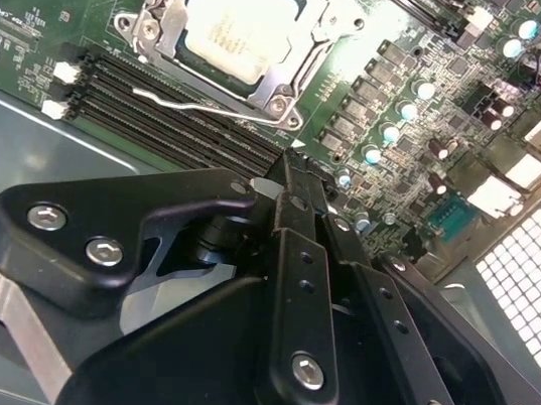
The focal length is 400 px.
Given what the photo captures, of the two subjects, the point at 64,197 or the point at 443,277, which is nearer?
the point at 64,197

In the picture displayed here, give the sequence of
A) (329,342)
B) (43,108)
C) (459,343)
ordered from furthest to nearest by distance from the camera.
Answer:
(43,108) → (459,343) → (329,342)

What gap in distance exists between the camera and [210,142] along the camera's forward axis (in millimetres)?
214

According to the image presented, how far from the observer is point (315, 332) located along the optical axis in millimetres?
71

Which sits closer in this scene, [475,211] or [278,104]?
[278,104]

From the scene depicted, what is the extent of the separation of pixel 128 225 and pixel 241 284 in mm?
26

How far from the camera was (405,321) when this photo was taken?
0.284 feet

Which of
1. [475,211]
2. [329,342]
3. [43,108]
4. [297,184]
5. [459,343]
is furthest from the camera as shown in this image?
[475,211]

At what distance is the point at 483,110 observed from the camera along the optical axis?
0.195 metres

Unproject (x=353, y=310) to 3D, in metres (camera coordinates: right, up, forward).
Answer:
(0.019, -0.025, 0.093)

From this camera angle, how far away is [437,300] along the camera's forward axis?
0.109 m

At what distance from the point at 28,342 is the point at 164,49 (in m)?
0.151

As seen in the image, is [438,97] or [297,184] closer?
[297,184]

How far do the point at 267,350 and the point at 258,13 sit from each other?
154 millimetres

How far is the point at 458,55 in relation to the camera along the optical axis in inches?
7.51

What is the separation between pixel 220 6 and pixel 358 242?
0.121 m

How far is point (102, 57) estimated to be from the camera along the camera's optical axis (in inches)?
7.43

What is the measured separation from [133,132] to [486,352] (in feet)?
0.606

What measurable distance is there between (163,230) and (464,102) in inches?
6.94

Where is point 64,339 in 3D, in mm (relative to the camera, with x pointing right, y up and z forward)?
(-33, -22, 64)

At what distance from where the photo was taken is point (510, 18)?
0.596 feet

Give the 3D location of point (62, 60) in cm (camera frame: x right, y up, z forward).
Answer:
(-9.4, 6.4, 17.9)

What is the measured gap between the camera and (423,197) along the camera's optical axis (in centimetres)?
23.3
